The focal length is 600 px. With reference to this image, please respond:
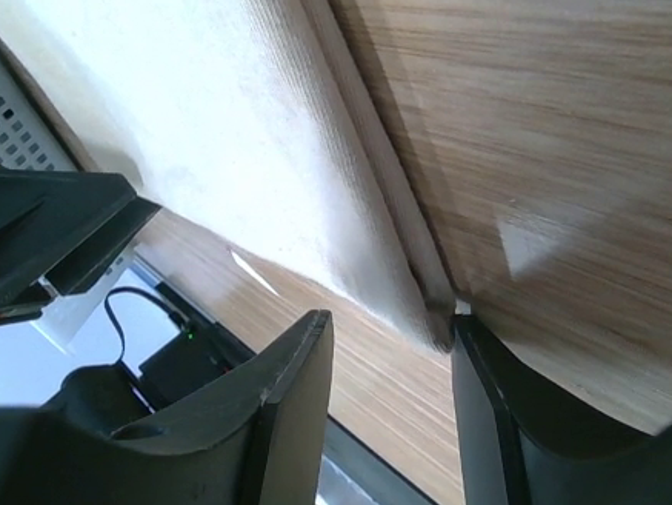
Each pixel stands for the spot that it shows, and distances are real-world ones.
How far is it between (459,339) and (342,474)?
395 mm

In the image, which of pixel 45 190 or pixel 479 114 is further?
pixel 45 190

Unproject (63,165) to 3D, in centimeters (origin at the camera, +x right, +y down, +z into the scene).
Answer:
(-20.6, -6.6, 48.2)

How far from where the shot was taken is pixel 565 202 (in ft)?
0.30

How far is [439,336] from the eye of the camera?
145 millimetres

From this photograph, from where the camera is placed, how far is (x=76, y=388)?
0.51 m

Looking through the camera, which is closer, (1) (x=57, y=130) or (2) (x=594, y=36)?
(2) (x=594, y=36)

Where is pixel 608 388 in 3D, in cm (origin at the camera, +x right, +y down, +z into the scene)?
(5.6, 2.8, 11.8)

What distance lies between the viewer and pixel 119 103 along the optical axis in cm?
22.3

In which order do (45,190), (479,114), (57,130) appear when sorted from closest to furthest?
(479,114) → (45,190) → (57,130)

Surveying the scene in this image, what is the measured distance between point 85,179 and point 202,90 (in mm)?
155

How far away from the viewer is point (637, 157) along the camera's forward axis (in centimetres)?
7.6

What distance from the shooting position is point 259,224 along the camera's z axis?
18.8 centimetres

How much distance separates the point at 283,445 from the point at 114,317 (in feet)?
1.74

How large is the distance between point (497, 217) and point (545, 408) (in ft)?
0.13

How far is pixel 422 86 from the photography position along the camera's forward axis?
4.02 inches

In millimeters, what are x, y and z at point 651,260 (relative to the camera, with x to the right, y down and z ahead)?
(47, 1, 86)

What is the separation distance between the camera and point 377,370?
0.24 metres

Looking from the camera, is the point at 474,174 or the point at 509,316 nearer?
the point at 474,174

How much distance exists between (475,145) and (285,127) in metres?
0.04

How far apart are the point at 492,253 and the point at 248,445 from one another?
0.07m

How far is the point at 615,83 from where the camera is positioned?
71mm

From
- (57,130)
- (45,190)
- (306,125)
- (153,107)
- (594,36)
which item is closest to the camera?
(594,36)
